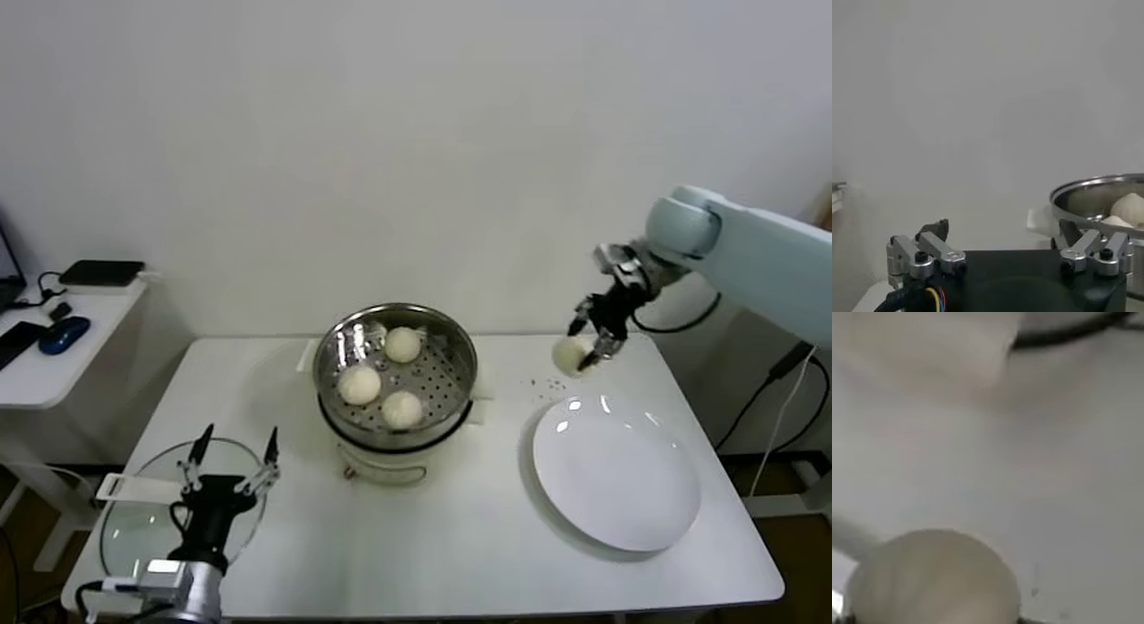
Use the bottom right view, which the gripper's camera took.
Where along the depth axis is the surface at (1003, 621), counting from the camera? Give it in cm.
About 23.0 cm.
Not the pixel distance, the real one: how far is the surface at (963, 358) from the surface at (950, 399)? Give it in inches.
About 7.7 in.
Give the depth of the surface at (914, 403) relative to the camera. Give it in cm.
About 50.2 cm.
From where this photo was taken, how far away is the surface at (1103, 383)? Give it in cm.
About 54.6 cm.
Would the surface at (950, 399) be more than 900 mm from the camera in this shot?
No.
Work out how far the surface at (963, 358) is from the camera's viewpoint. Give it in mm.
About 315 mm.
